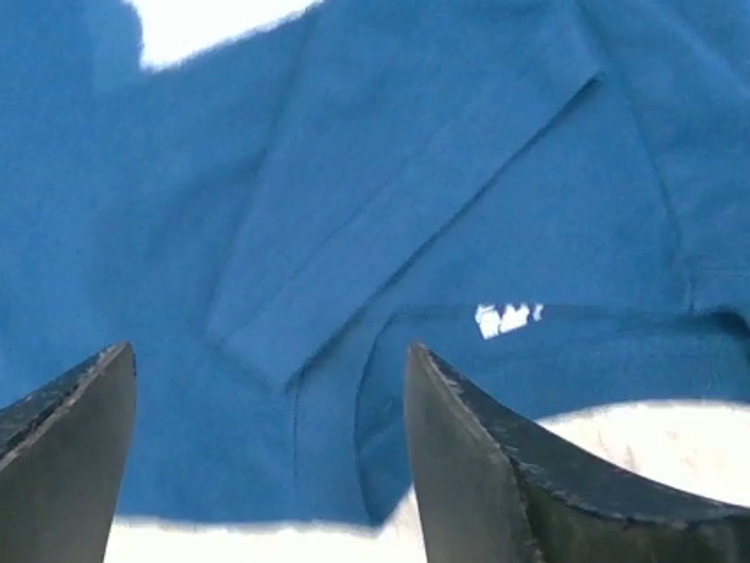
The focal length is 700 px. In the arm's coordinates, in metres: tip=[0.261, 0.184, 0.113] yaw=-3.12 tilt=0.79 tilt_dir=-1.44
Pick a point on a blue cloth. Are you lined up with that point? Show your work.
Blue cloth: pixel (521, 154)
Going straight down, the gripper lands at: (309, 300)
Offset right in the image ≈ 0.073 m
Offset up in the image ≈ 0.050 m
Image right, in the arm's axes = (cos(yaw), sin(yaw)) = (cos(-3.12), sin(-3.12)) = (-1.000, -0.022)
Image up, in the arm's axes = (-sin(yaw), cos(yaw)) = (0.022, -1.000)
Move = offset right × image right + offset up × image up = 0.073 × (-1.000, -0.022) + 0.050 × (0.022, -1.000) = (-0.072, -0.052) m
Goal = tip + move = (0.261, 0.184) + (-0.072, -0.052) = (0.189, 0.132) m
Length of the move = √((-0.072)² + (-0.052)²) = 0.089 m
Lined up (within 0.02 m)? 0.089 ≥ 0.02, so no
